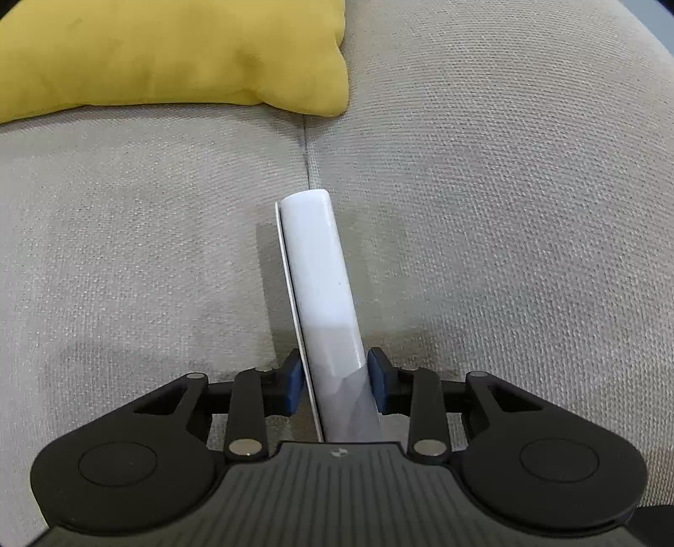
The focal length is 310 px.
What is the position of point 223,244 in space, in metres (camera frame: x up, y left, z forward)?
(0.016, 0.049, 0.130)

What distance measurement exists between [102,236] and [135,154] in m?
0.04

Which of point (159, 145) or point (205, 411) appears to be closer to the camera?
point (205, 411)

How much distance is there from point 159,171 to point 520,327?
0.557 ft

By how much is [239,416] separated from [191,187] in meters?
0.11

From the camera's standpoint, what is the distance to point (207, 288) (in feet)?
0.40

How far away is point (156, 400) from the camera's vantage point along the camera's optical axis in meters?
0.07

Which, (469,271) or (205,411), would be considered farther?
(469,271)

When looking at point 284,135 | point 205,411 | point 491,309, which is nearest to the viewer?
point 205,411

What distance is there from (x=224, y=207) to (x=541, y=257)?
0.14 meters

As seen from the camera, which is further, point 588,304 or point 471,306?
point 471,306

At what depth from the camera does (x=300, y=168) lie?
0.536ft

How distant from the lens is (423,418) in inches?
2.82

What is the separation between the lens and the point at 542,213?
9.8 cm

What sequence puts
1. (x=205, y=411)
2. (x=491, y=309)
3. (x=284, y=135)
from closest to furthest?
(x=205, y=411)
(x=491, y=309)
(x=284, y=135)

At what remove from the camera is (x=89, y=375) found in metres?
0.09

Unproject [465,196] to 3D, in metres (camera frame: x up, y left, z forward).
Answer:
(0.036, -0.054, 0.120)

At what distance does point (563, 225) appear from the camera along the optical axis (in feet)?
0.30

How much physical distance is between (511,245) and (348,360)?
80 millimetres

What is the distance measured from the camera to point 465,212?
120mm

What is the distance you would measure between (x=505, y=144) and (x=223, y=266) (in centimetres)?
12.9

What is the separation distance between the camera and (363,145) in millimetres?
155

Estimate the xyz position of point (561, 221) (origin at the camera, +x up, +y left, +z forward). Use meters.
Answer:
(0.022, -0.083, 0.092)
